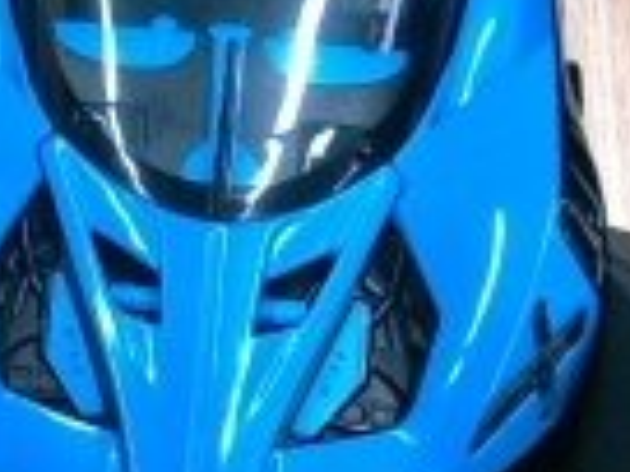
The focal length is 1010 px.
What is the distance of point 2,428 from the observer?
0.245 feet

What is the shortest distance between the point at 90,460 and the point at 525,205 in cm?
4.1

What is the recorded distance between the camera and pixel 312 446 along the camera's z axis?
77mm

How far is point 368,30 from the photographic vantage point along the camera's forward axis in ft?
0.302

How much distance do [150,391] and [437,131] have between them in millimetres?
33

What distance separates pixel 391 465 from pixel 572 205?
1.06 inches

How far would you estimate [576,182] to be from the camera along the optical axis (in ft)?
0.294

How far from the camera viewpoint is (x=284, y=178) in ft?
0.277

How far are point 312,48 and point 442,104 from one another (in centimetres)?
1.2

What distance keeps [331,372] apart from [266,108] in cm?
2.3

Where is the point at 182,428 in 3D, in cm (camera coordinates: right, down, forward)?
(-1.0, 1.5, 7.6)

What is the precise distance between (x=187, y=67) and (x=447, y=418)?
0.036 m

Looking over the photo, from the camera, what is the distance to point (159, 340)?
78 millimetres

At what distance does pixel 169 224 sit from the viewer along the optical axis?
0.266 ft

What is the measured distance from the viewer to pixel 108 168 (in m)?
0.082

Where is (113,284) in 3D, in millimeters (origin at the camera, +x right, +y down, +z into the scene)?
(-16, 4, 78)

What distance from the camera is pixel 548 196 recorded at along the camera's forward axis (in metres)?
0.088

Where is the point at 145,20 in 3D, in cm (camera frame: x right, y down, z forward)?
(-1.5, -1.9, 8.9)
